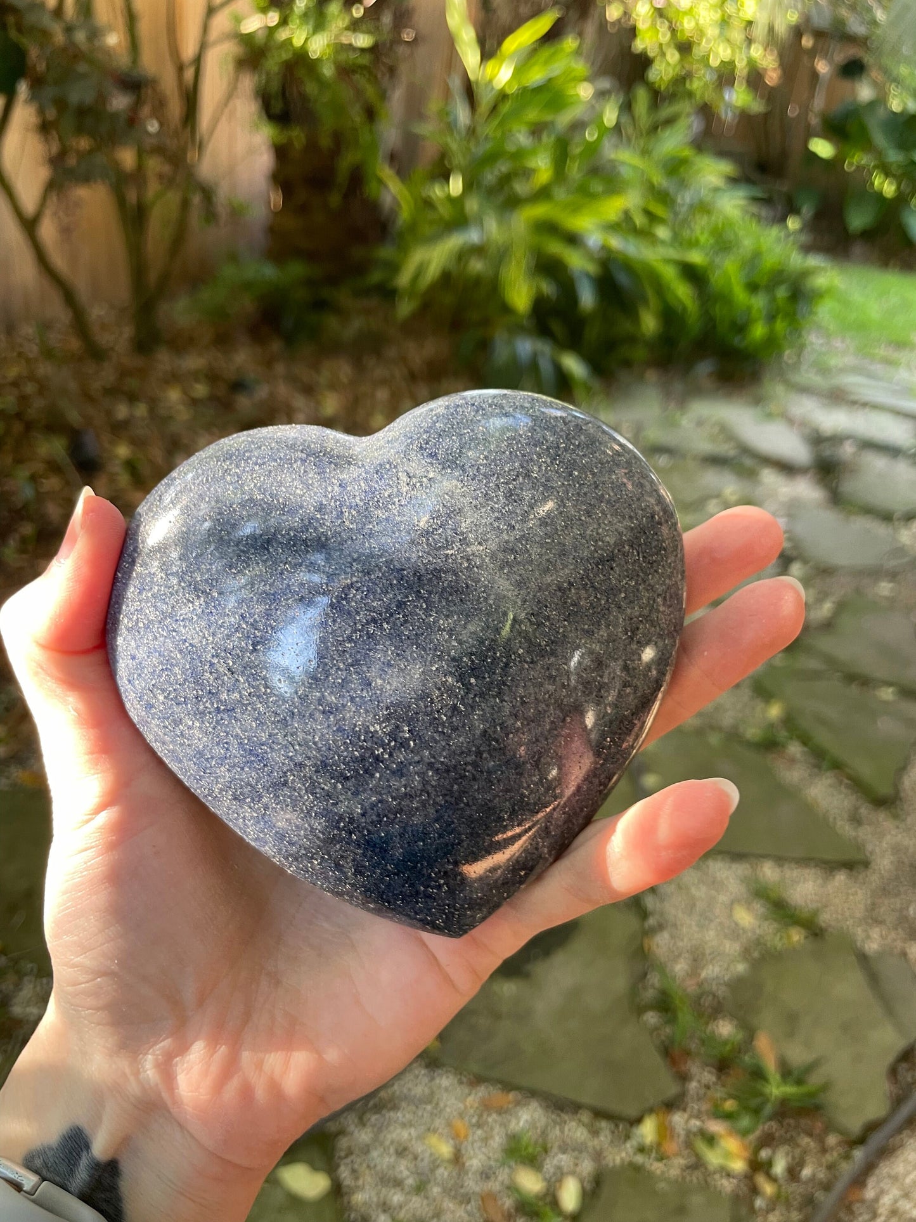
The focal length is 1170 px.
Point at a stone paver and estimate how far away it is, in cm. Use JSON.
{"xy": [757, 803], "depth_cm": 198.4}
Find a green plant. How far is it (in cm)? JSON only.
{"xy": [264, 299], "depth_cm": 299.5}
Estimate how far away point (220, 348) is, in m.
2.96
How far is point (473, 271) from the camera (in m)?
2.90
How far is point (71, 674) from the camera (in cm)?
123.1
